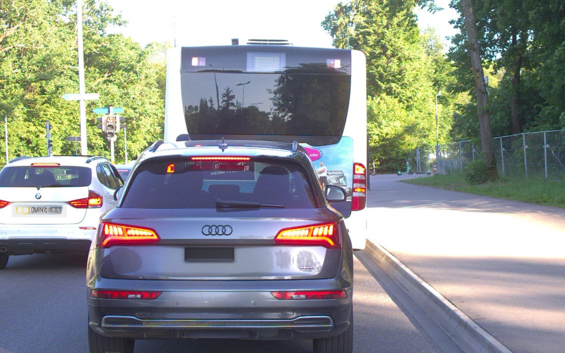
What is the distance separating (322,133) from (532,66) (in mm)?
42573

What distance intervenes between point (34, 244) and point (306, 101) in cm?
395

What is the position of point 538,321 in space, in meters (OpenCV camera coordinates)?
(2.10, 1.18, 8.30)

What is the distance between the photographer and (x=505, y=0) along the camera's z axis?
4397cm

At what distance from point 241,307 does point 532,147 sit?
40119 mm

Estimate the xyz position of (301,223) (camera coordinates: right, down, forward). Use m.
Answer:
(0.12, 0.31, 6.64)

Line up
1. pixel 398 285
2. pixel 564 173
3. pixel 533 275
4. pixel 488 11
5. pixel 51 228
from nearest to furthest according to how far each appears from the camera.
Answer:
pixel 533 275
pixel 398 285
pixel 51 228
pixel 564 173
pixel 488 11

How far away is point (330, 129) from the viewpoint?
12314 mm

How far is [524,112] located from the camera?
52207mm

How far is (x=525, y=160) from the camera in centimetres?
4986

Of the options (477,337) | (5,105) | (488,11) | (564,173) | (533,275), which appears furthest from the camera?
(5,105)

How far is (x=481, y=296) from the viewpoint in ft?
32.5

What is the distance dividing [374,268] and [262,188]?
7506 millimetres

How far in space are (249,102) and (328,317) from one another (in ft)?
20.0

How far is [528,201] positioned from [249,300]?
21905 millimetres

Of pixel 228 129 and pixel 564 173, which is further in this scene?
pixel 564 173

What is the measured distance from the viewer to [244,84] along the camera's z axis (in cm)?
1233

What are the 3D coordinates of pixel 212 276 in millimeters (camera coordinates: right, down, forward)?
(-453, 639, 6545)

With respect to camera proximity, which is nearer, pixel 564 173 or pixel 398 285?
pixel 398 285

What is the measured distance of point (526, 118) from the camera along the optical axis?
171 feet

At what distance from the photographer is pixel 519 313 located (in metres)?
8.76

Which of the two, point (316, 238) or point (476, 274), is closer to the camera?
point (316, 238)

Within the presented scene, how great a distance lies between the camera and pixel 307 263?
260 inches
